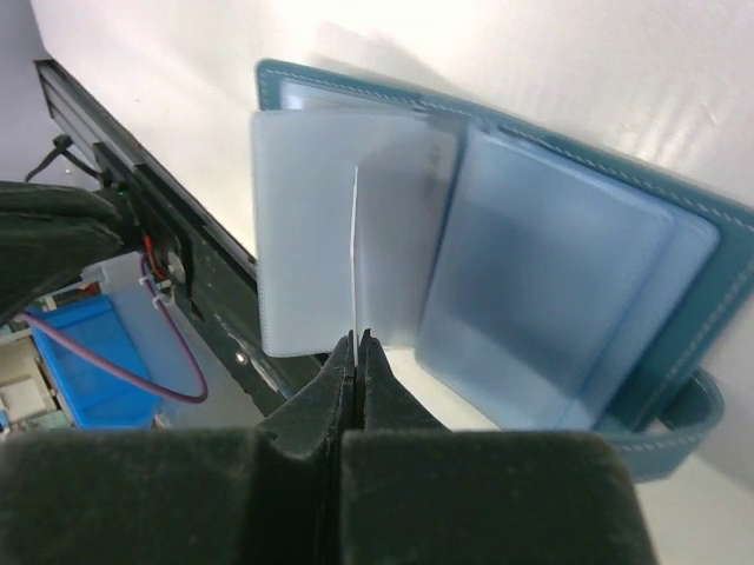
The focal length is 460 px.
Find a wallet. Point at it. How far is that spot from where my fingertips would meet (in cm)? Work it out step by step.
Where the fingertips would meet: pixel (361, 346), depth ~ 14.9 cm
Wallet: pixel (561, 279), depth ~ 12.7 cm
Ahead = object depth - fingertip depth = 12.7 - 14.9 = -2.2 cm
Right of the fingertips ~ 5.6 cm
Down from the fingertips ~ -2.1 cm
Total distance = sqrt(ahead**2 + right**2 + down**2) = sqrt((-2.2)**2 + 5.6**2 + (-2.1)**2) = 6.4 cm
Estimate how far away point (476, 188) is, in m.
0.141
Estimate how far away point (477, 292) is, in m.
0.154
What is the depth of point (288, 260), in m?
0.154
